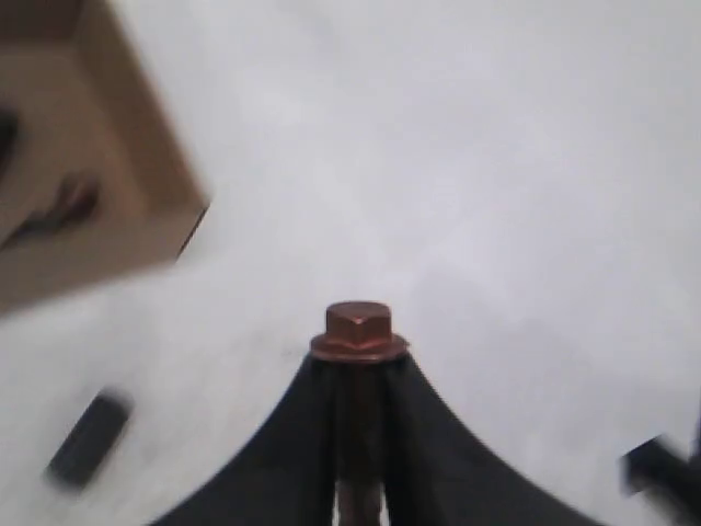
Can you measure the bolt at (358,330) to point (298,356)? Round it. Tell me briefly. Going straight from the bolt at (358,330) to point (298,356) covers 22cm.
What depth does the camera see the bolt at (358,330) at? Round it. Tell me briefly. The bolt at (358,330) is at a depth of 10cm.
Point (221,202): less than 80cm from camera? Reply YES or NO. YES
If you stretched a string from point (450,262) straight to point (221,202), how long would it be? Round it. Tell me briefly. Taking depth into account, point (450,262) and point (221,202) are 18cm apart.
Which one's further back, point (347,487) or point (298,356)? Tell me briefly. From the camera's viewpoint, the farther of point (347,487) and point (298,356) is point (298,356).
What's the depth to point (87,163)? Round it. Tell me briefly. The estimated depth of point (87,163) from the camera is 31cm.
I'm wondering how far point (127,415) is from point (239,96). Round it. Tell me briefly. distance from point (239,96) to point (127,415) is roughly 24cm
